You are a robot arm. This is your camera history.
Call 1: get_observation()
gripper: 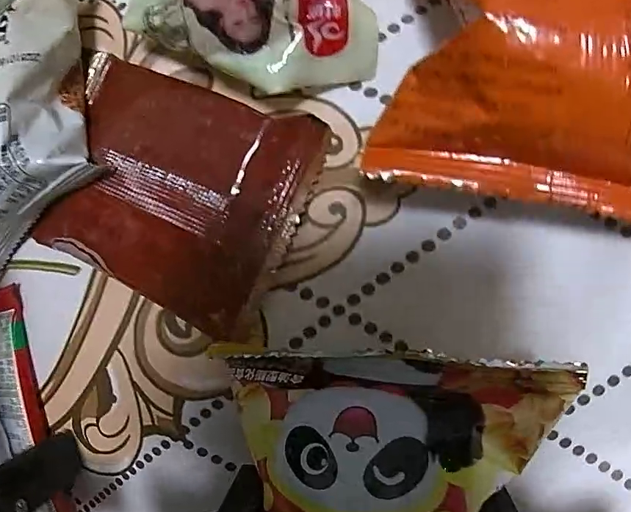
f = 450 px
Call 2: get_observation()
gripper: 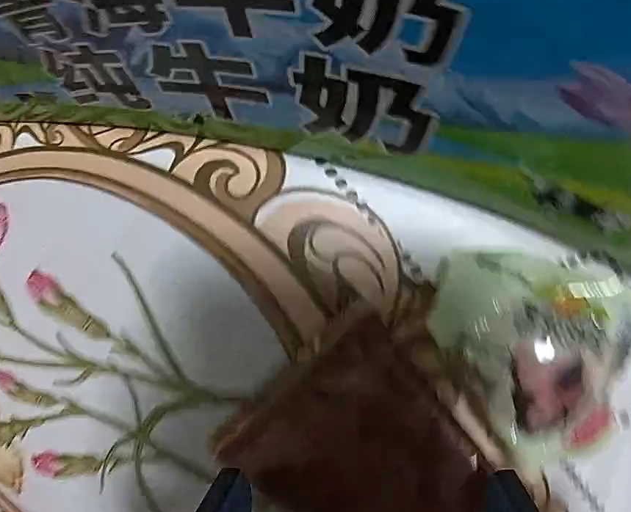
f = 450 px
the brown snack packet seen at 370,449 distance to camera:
12.2 cm
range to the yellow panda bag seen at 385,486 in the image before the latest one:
7.9 cm
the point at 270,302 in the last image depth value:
14.1 cm
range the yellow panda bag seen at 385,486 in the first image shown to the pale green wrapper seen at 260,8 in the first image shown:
13.0 cm
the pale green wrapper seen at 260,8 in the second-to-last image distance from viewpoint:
12.0 cm
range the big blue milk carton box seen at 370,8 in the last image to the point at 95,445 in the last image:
16.2 cm
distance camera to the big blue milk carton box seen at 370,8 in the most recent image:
8.4 cm
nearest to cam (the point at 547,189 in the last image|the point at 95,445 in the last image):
The point at 547,189 in the last image
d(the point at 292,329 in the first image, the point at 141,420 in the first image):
6.2 cm
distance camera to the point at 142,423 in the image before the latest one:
13.3 cm
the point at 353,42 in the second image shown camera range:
9.6 cm
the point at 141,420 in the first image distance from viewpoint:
13.3 cm
